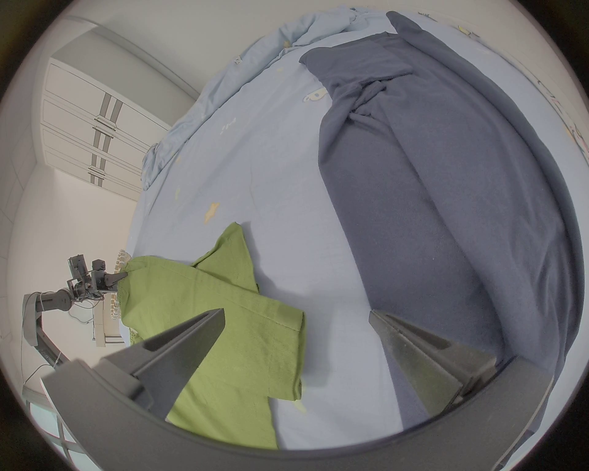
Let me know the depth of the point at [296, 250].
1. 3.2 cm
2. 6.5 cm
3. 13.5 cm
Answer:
3
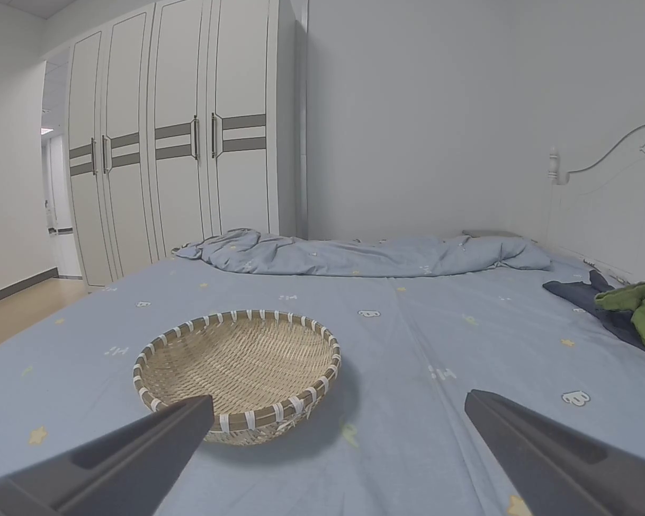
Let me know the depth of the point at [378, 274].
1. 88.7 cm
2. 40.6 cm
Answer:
1
